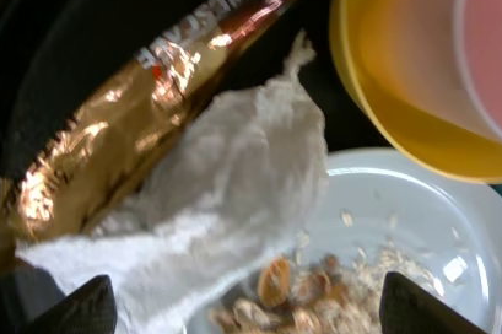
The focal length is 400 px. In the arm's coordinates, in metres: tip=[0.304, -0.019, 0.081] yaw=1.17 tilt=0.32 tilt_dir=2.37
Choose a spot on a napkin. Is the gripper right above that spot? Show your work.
Napkin: at (214, 216)
Going straight down, the gripper lands at: (233, 236)
Offset right in the image ≈ -0.007 m
Offset up in the image ≈ 0.006 m
Image right, in the arm's axes = (cos(yaw), sin(yaw)) = (cos(1.17), sin(1.17)) = (0.390, 0.921)
Image up, in the arm's axes = (-sin(yaw), cos(yaw)) = (-0.921, 0.390)
Move = offset right × image right + offset up × image up = -0.007 × (0.390, 0.921) + 0.006 × (-0.921, 0.390) = (-0.008, -0.004) m
Target = tip + move = (0.304, -0.019) + (-0.008, -0.004) = (0.296, -0.023) m
Length of the move = √((-0.008)² + (-0.004)²) = 0.009 m
Lined up (within 0.02 m)? 0.009 < 0.02, so yes
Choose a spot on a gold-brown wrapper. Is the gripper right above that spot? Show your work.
Gold-brown wrapper: at (93, 165)
Going straight down, the gripper lands at: (233, 236)
Offset right in the image ≈ -0.052 m
Offset up in the image ≈ 0.019 m
Image right, in the arm's axes = (cos(yaw), sin(yaw)) = (cos(1.17), sin(1.17)) = (0.390, 0.921)
Image up, in the arm's axes = (-sin(yaw), cos(yaw)) = (-0.921, 0.390)
Move = offset right × image right + offset up × image up = -0.052 × (0.390, 0.921) + 0.019 × (-0.921, 0.390) = (-0.038, -0.040) m
Target = tip + move = (0.304, -0.019) + (-0.038, -0.040) = (0.266, -0.059) m
Length of the move = √((-0.038)² + (-0.040)²) = 0.055 m
Lined up (within 0.02 m)? 0.055 ≥ 0.02, so no
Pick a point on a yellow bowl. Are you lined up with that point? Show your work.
Yellow bowl: at (459, 154)
Going straight down, the gripper lands at: (233, 236)
Offset right in the image ≈ 0.081 m
Offset up in the image ≈ 0.027 m
Image right, in the arm's axes = (cos(yaw), sin(yaw)) = (cos(1.17), sin(1.17)) = (0.390, 0.921)
Image up, in the arm's axes = (-sin(yaw), cos(yaw)) = (-0.921, 0.390)
Move = offset right × image right + offset up × image up = 0.081 × (0.390, 0.921) + 0.027 × (-0.921, 0.390) = (0.007, 0.085) m
Target = tip + move = (0.304, -0.019) + (0.007, 0.085) = (0.311, 0.066) m
Length of the move = √(0.007² + 0.085²) = 0.085 m
Lined up (within 0.02 m)? 0.085 ≥ 0.02, so no
